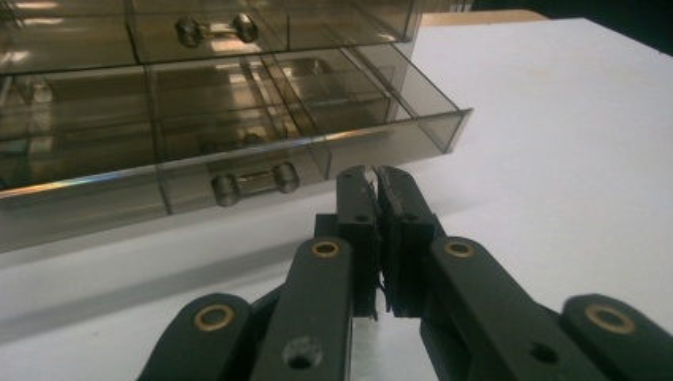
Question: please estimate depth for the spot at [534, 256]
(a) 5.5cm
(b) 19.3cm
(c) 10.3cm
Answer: b

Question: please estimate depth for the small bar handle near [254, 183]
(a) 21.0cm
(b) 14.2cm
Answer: b

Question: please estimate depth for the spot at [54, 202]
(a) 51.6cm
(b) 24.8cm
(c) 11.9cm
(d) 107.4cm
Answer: c

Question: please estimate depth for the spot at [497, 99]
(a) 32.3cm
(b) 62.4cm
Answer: a

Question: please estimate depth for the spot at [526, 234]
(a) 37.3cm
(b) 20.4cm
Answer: b

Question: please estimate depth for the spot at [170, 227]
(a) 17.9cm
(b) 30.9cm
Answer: a

